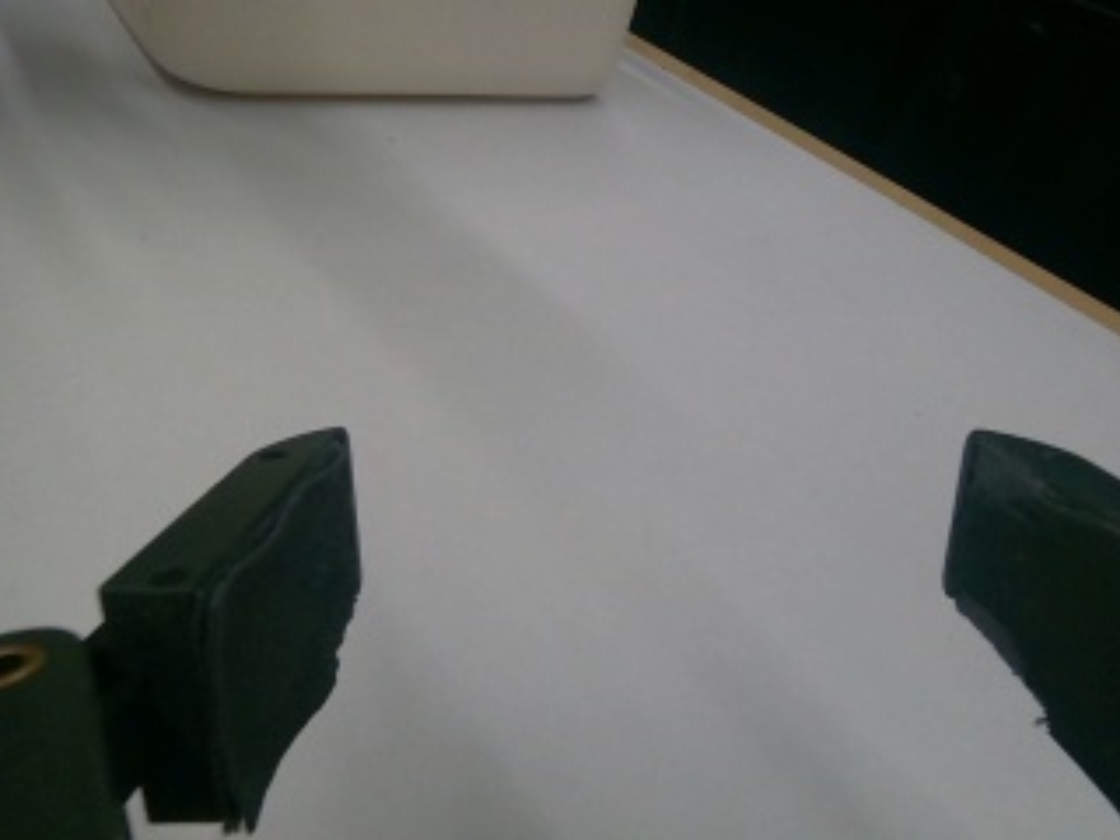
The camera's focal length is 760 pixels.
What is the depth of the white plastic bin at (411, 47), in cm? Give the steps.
Real size ~ 22.9 cm
Edge pixels: (145, 49), (617, 49)
Apparent size = 617 - 145 = 472 px
Depth = focal length * real size / apparent size = 760 * 22.9 / 472 = 36.9 cm
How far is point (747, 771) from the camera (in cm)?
15.5
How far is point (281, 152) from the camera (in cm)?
30.0
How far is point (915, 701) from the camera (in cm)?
17.8
